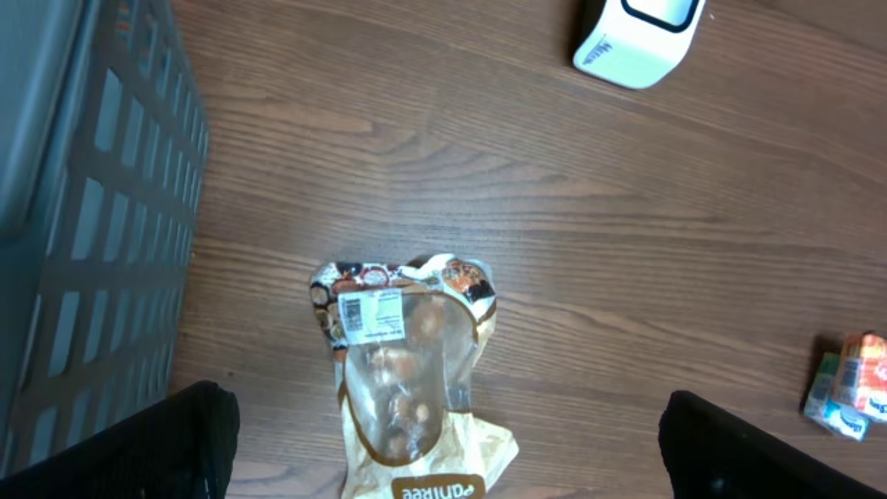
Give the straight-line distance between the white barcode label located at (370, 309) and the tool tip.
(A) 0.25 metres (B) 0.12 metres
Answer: (A) 0.25 metres
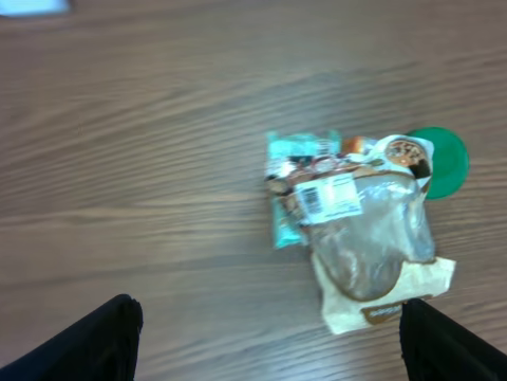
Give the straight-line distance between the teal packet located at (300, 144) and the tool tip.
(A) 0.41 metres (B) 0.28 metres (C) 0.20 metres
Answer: (B) 0.28 metres
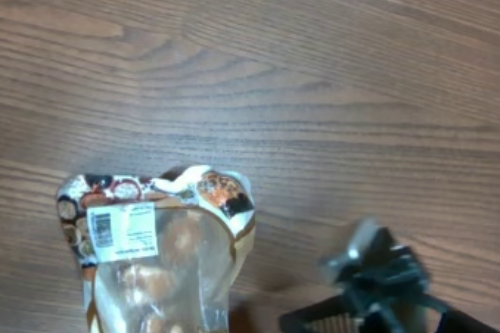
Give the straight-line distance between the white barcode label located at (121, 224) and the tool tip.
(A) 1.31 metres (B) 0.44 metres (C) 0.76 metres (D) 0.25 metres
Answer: (D) 0.25 metres
